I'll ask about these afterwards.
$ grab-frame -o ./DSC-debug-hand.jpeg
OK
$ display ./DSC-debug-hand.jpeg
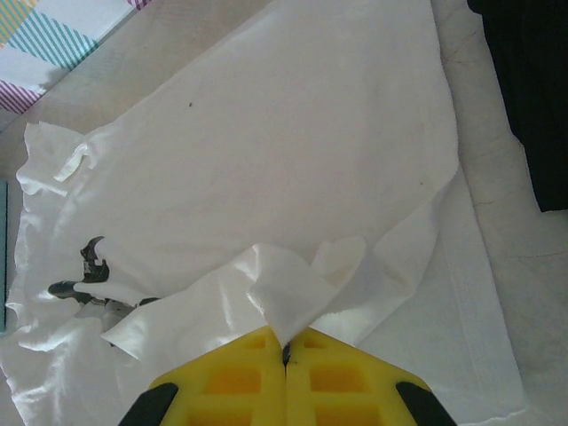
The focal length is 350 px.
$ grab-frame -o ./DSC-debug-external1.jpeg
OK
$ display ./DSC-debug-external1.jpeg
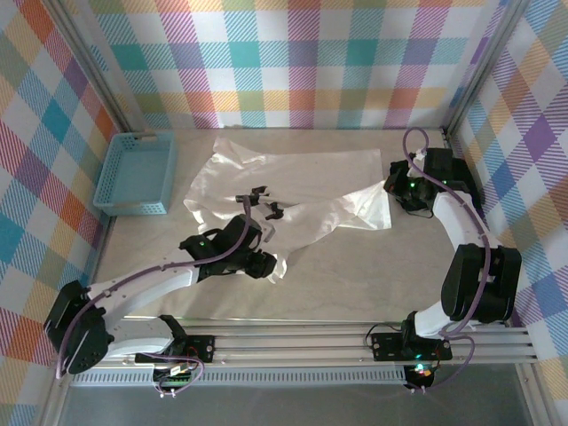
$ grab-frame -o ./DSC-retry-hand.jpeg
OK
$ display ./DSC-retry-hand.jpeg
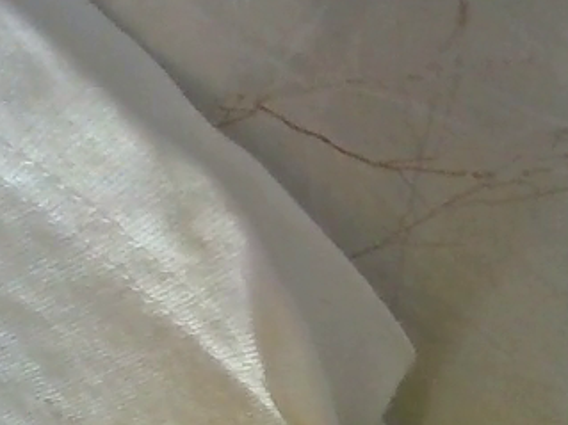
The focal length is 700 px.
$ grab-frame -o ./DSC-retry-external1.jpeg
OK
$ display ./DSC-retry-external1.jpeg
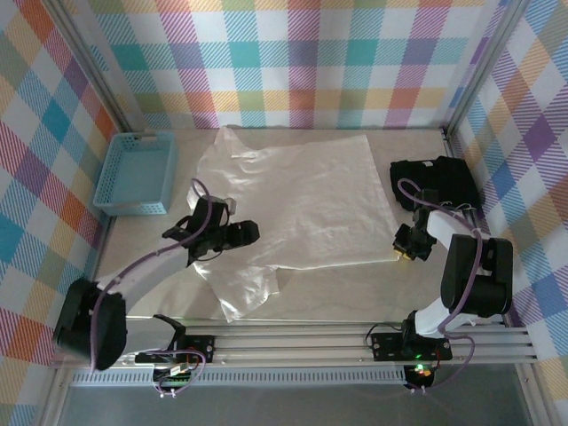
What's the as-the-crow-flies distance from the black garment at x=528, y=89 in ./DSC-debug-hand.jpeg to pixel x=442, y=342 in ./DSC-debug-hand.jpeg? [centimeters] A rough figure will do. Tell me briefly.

Approximately 14 centimeters.

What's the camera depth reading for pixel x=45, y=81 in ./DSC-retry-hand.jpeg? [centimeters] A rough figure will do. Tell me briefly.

The depth is 8 centimeters.

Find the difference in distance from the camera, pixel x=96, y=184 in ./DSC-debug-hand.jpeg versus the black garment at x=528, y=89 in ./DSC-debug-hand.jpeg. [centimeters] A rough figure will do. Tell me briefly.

27 centimeters.

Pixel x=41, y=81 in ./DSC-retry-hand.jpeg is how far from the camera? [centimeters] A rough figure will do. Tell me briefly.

That's 8 centimeters.

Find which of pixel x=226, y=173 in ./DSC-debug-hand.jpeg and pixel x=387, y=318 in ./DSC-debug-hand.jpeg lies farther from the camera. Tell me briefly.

Farther: pixel x=226, y=173 in ./DSC-debug-hand.jpeg

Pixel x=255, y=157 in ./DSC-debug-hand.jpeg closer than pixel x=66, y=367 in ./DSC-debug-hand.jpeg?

yes

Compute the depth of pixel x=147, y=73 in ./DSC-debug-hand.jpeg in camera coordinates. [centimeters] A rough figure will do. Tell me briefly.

Its depth is about 40 centimeters.

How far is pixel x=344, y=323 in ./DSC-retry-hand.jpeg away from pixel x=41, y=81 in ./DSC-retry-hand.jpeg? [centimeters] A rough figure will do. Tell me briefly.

~4 centimeters

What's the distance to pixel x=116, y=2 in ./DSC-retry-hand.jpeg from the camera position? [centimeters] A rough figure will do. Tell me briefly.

8 centimeters from the camera.

